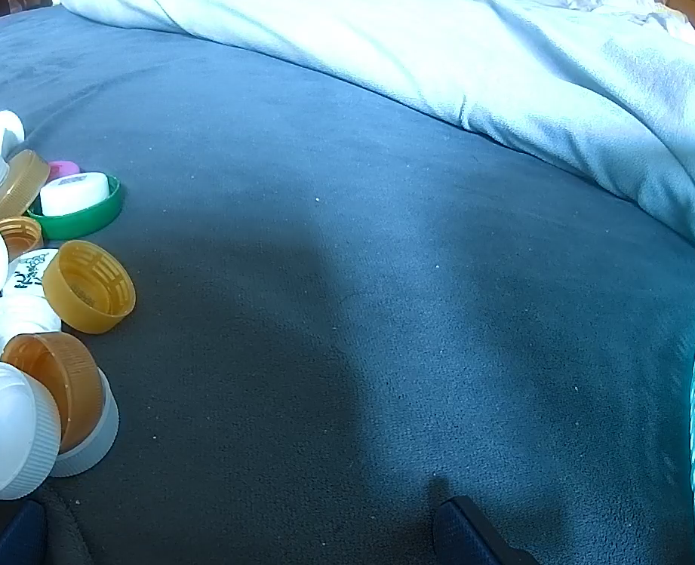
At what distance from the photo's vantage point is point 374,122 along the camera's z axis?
310 millimetres

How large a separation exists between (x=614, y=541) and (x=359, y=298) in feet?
0.385

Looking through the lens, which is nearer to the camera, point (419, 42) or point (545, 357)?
point (545, 357)

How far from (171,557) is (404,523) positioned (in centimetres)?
5.7

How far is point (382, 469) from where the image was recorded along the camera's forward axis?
11.3cm

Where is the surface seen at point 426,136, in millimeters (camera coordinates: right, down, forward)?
(58, -101, 309)

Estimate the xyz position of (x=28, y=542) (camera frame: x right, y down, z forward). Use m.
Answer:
(-0.068, 0.055, 0.071)

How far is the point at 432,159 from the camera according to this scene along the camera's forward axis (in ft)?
0.907

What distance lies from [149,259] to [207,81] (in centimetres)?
24.0

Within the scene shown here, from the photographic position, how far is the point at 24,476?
2.86 inches

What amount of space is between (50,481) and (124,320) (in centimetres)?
5.9

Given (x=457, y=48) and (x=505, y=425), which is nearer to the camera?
(x=505, y=425)

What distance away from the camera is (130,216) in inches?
7.07

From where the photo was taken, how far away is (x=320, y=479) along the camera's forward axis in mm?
108

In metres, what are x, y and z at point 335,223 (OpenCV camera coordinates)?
(-0.005, -0.025, 0.197)

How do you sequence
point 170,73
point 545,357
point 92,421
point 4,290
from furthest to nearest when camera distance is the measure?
1. point 170,73
2. point 545,357
3. point 4,290
4. point 92,421

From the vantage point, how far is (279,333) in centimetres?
14.2

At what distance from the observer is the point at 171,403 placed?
116mm

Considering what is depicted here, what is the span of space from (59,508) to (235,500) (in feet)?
0.144

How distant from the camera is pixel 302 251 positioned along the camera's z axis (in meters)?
0.178

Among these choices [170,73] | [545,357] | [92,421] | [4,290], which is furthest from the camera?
[170,73]

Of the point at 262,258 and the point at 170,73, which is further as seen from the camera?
the point at 170,73

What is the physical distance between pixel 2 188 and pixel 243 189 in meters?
0.107
